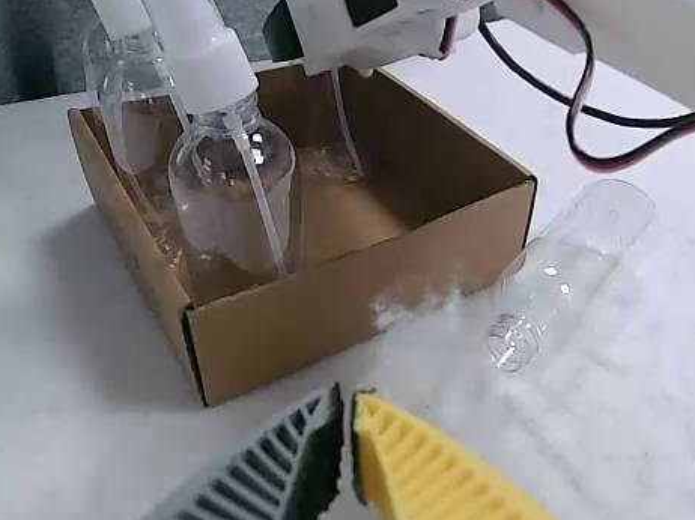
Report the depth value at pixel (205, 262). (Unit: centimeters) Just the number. 23.2
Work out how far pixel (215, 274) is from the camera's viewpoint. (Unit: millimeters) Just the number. 234
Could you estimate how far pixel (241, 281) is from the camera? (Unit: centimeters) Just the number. 23.6
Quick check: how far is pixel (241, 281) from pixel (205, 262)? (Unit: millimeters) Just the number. 14
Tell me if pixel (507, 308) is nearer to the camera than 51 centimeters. Yes
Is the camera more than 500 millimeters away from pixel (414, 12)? No
